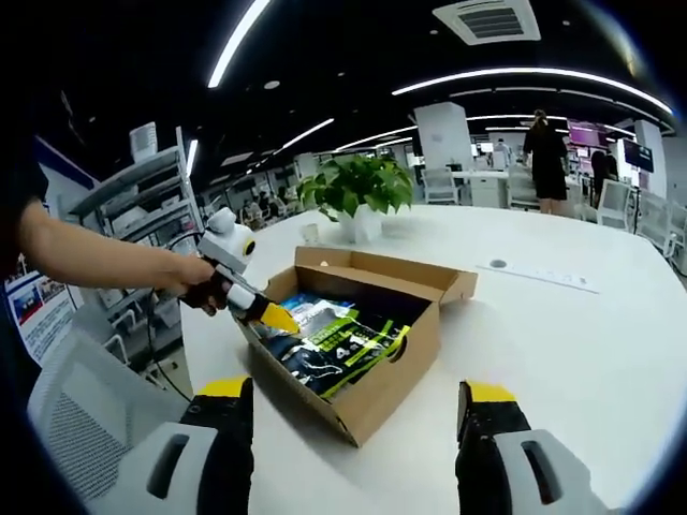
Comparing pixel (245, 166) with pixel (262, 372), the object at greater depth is pixel (245, 166).
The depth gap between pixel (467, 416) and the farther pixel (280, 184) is 5.44 metres.
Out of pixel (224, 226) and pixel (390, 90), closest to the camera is pixel (224, 226).
